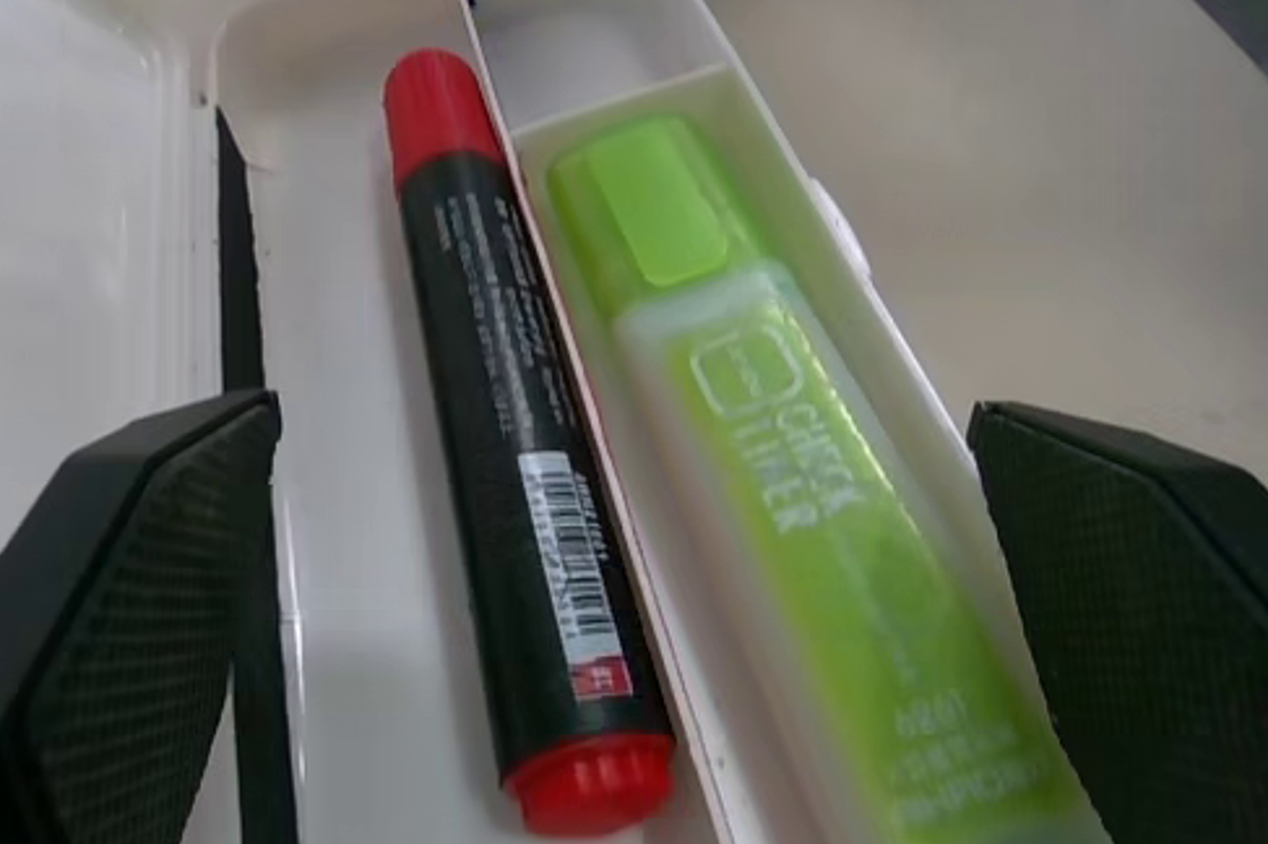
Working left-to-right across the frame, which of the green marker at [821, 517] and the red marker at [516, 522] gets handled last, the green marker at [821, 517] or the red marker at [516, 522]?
The green marker
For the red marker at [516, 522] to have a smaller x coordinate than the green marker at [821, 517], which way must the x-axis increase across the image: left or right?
Right
